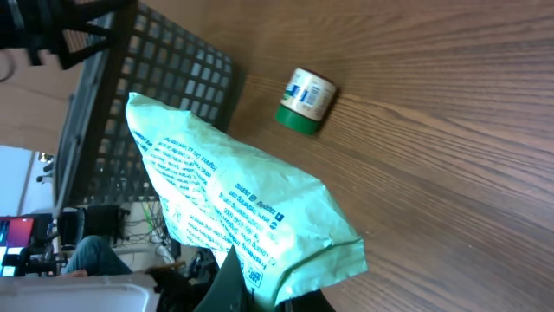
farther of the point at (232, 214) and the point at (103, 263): The point at (103, 263)
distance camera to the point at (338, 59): 44.0 cm
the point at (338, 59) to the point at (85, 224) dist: 342.3 cm
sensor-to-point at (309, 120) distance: 40.5 cm
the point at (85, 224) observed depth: 297.4 cm
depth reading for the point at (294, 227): 7.3 cm
